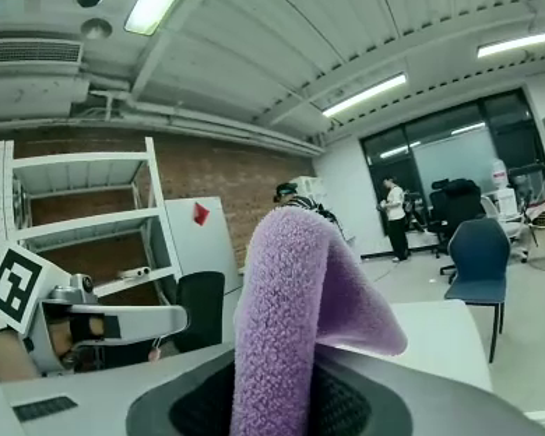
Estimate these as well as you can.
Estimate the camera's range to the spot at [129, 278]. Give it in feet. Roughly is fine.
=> 4
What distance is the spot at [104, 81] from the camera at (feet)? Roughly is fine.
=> 5
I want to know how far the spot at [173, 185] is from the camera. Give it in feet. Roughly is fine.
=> 7
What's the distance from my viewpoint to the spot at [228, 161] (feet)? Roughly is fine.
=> 10
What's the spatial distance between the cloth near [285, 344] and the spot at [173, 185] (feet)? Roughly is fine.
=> 8
